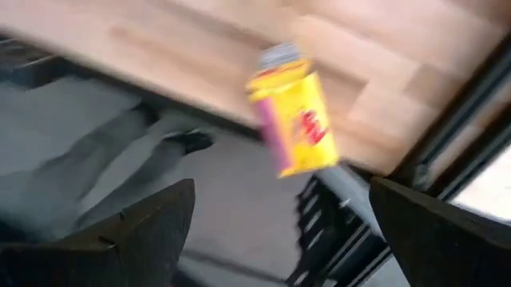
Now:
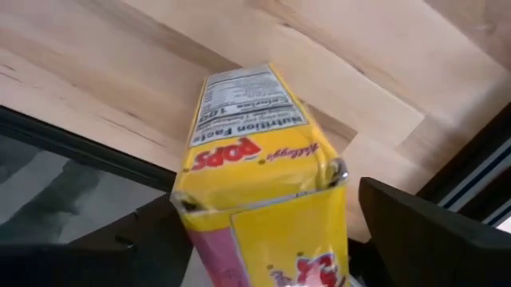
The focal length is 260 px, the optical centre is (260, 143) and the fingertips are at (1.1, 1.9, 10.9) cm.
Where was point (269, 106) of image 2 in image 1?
[288, 56]
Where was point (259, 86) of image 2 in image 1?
[285, 50]
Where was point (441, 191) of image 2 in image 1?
[441, 125]
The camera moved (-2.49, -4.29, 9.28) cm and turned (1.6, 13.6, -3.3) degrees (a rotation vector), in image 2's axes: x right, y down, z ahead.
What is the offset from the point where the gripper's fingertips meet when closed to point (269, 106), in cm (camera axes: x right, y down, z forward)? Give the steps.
Same point in image 1: (288, 56)
Lens distortion: small
Without the rotation = (288, 56) rotated by (-1.6, -13.6, 3.3) degrees = (231, 64)
Parallax in y = 64 - 106 = -42 px
Pixels from centre = 64 - 143 = -79 px
Depth = (focal length * move down - pixels from centre * move ahead) / parallax = (260 * (-4.29) - (-79) * 9.28) / (-42) = (-1115.4 - (-733.12)) / (-42) = -382.28 / (-42) = 9.1 cm
Right of the camera = (x - centre x) * depth / focal length = (269 - 260) * 9.1 / 260 = 0.3 cm
Down from the camera = (y - centre y) * depth / focal length = (106 - 143) * 9.1 / 260 = -1.3 cm
Offset = (right, down, depth) - fingertips = (0.3, -1.3, 9.1) - (1.1, 1.9, 10.9) = (-0.8, -3.2, -1.8) cm
Would closing now pinch that exact spot? no
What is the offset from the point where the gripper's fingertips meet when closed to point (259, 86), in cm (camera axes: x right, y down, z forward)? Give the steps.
Same point in image 1: (285, 50)
Lens distortion: small
Without the rotation = (285, 50) rotated by (-1.6, -13.6, 3.3) degrees = (228, 58)
Parallax in x = 228 - 259 = -31 px
Pixels from centre = 228 - 260 = -32 px
Depth = (focal length * move right - pixels from centre * move ahead) / parallax = (260 * (-2.49) - (-32) * 9.28) / (-31) = (-647.4 - (-296.96)) / (-31) = -350.44 / (-31) = 11.3 cm
Right of the camera = (x - centre x) * depth / focal length = (259 - 260) * 11.3 / 260 = 0.0 cm
Down from the camera = (y - centre y) * depth / focal length = (86 - 143) * 11.3 / 260 = -2.5 cm
Offset = (right, down, depth) - fingertips = (0.0, -2.5, 11.3) - (1.1, 1.9, 10.9) = (-1.1, -4.4, 0.4) cm
Would closing now pinch that exact spot? no
